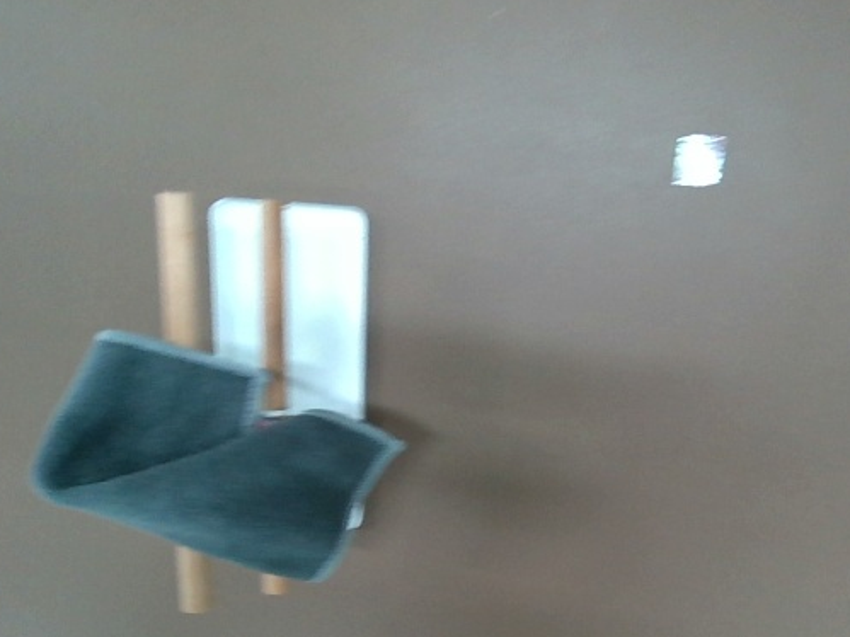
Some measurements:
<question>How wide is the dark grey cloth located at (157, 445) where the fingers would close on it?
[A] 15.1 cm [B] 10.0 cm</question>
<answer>B</answer>
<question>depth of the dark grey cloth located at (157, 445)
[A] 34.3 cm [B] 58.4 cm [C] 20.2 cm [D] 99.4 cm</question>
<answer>A</answer>
